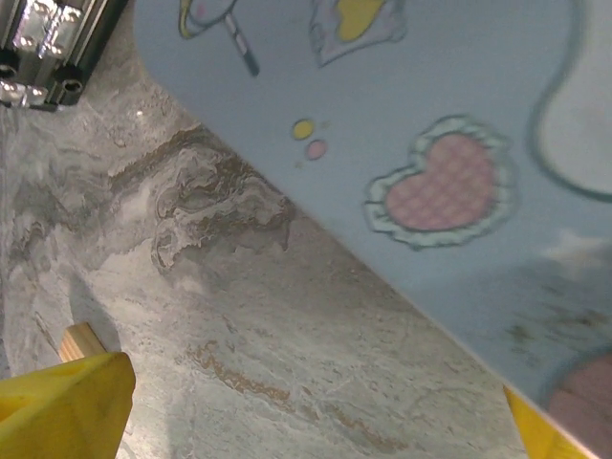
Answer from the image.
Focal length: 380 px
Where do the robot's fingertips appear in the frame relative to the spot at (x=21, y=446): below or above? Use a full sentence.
In the frame, the robot's fingertips are above the spot at (x=21, y=446).

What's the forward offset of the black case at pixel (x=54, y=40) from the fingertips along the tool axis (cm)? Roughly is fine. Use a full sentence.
Only counting the approach direction, the black case at pixel (x=54, y=40) is forward of the fingertip plane by 15 centimeters.

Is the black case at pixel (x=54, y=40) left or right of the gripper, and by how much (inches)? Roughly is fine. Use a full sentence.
Taken left-right from the claw, the black case at pixel (x=54, y=40) is located 5 inches left.

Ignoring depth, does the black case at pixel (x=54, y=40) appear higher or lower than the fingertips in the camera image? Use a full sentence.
In the camera image, the black case at pixel (x=54, y=40) appears higher than the fingertips.

